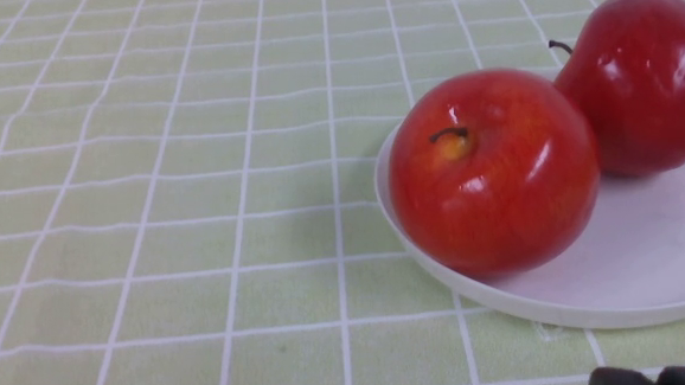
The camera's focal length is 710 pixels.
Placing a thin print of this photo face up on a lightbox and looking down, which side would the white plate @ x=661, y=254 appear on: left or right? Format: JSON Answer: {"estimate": "right"}
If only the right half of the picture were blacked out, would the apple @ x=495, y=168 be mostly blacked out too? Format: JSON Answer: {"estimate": "yes"}
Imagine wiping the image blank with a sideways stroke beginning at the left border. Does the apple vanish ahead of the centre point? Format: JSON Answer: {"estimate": "no"}
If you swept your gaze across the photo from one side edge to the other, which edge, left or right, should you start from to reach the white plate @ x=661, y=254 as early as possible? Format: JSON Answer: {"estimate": "right"}
